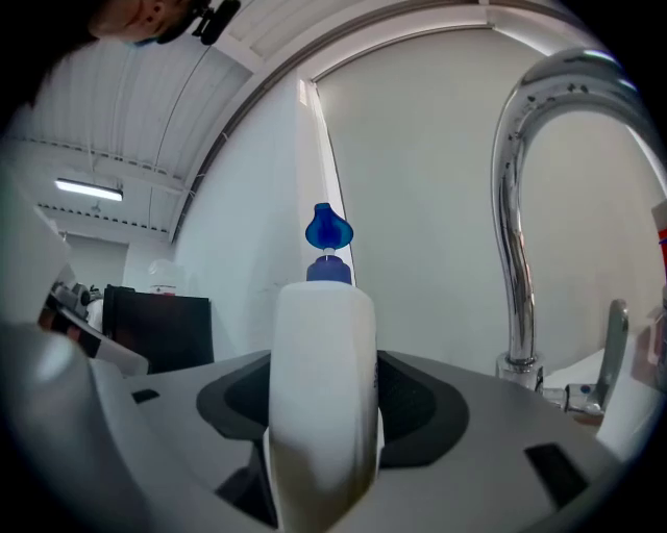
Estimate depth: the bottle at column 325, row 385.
Approximately 2.8 in.
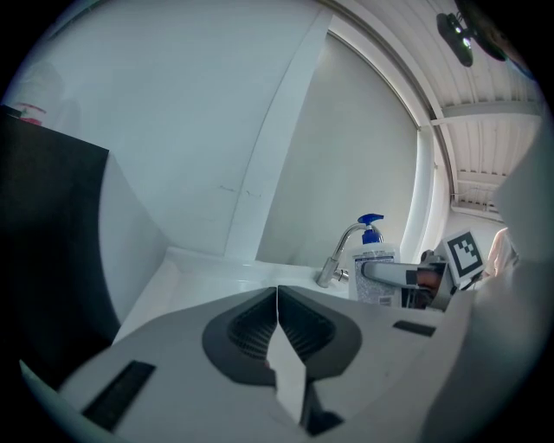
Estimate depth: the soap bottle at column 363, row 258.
Approximately 7.1 in.
